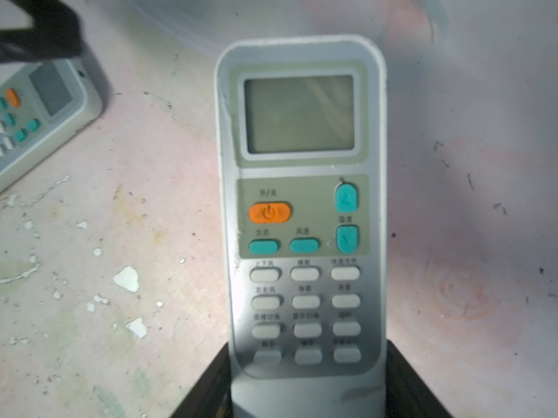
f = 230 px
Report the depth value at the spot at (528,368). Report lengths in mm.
133 mm
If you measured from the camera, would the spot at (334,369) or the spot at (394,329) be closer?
the spot at (334,369)
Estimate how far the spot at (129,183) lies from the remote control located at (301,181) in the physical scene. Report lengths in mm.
171 mm
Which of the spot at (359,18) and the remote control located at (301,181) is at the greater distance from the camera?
the spot at (359,18)
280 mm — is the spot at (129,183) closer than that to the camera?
yes
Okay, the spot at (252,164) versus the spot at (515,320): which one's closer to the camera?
the spot at (252,164)
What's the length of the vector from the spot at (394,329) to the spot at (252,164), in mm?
146 mm
